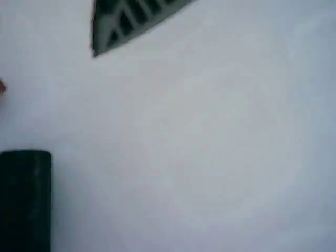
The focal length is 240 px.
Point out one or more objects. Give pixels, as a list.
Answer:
- black cylinder [26,199]

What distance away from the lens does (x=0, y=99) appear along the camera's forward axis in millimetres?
193
